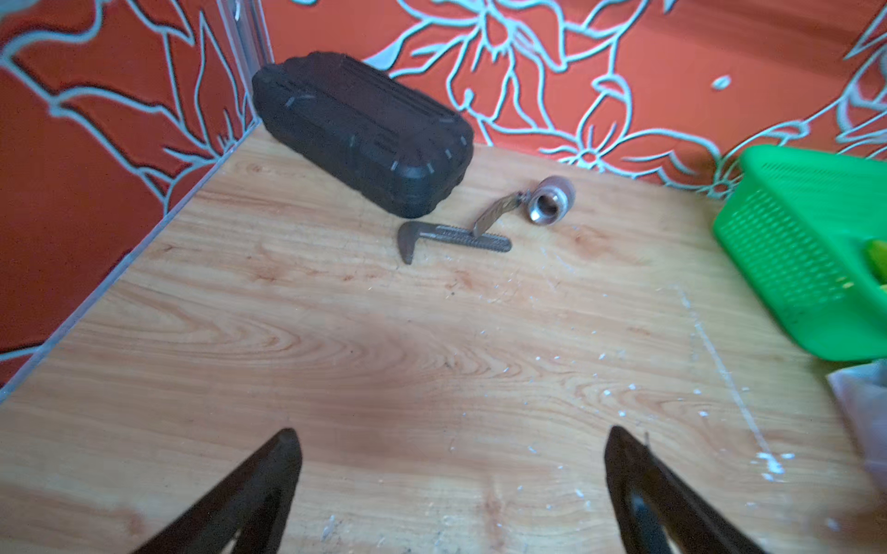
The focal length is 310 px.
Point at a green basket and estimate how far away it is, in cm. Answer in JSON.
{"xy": [802, 216], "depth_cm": 31.1}
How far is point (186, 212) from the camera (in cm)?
30.4
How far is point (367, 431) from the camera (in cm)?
22.2
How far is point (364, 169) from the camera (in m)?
0.32
